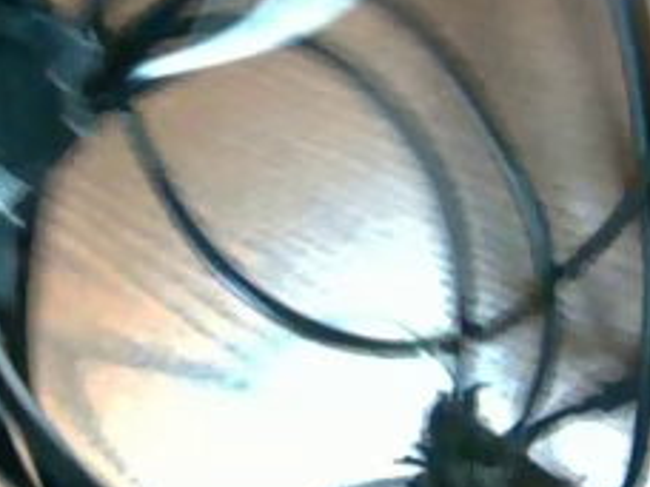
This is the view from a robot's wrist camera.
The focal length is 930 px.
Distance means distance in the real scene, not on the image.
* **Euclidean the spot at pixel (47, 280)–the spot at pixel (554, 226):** 0.194 metres.
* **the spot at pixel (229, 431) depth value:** 0.334 metres.
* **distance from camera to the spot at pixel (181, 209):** 0.331 metres.
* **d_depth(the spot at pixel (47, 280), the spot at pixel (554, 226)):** 0.085 metres.
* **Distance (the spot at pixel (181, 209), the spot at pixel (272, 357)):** 0.061 metres.
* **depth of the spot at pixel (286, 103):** 0.309 metres.
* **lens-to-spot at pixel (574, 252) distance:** 0.277 metres.
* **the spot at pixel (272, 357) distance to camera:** 0.322 metres.
